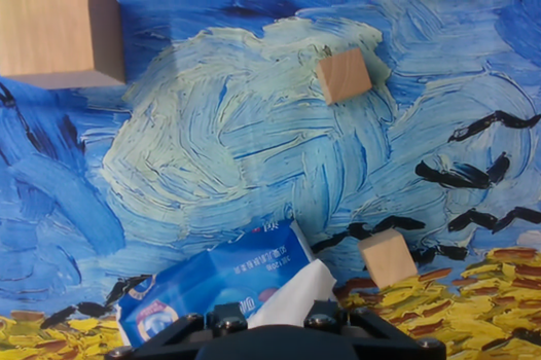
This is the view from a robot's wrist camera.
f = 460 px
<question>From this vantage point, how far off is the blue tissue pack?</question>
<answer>The estimated depth of the blue tissue pack from the camera is 31.3 centimetres.</answer>
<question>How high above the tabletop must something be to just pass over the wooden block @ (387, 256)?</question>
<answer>The top of the wooden block @ (387, 256) is 2.9 centimetres above the tabletop.</answer>
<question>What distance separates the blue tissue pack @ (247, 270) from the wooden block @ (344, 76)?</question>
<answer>Taking depth into account, the blue tissue pack @ (247, 270) and the wooden block @ (344, 76) are 14.8 centimetres apart.</answer>
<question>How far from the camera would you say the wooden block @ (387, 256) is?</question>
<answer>In this image, the depth of the wooden block @ (387, 256) is roughly 32.7 centimetres.</answer>
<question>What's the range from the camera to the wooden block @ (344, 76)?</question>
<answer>The depth of the wooden block @ (344, 76) is 32.1 centimetres.</answer>
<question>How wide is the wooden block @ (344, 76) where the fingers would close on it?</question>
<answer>Edge to edge, the wooden block @ (344, 76) spans 3.3 centimetres.</answer>
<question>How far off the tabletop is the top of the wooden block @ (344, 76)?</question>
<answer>Measured up from the tabletop, the highest point of the wooden block @ (344, 76) is at 2.8 centimetres.</answer>
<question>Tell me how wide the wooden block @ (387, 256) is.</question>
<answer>The physical width of the wooden block @ (387, 256) comes out to 3.1 centimetres.</answer>
